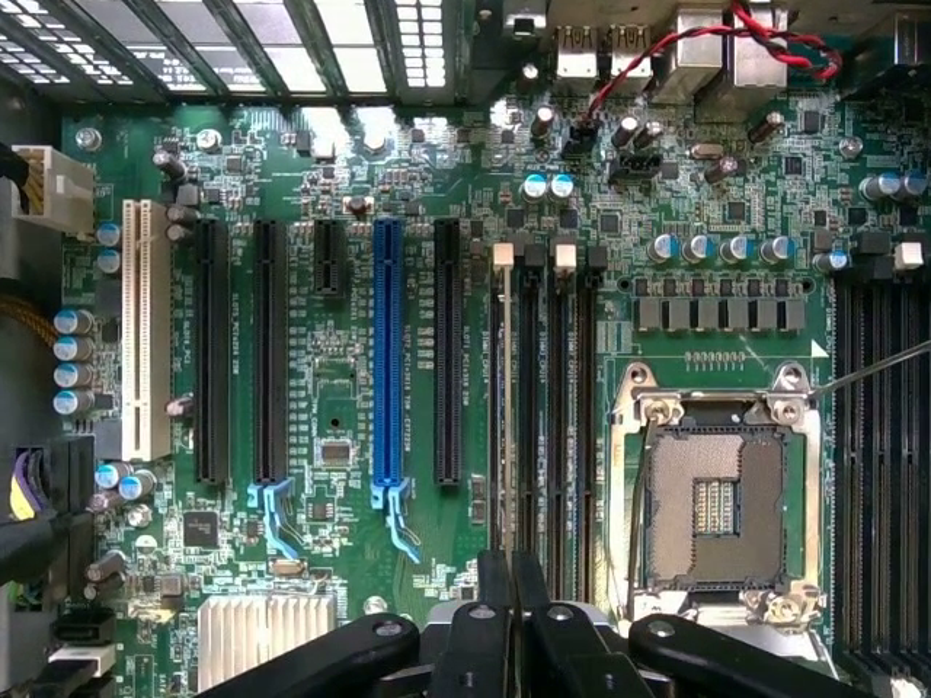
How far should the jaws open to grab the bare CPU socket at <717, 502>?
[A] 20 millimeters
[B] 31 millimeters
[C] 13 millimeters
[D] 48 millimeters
D
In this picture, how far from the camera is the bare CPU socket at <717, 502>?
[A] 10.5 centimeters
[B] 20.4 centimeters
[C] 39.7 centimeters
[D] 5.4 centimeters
B
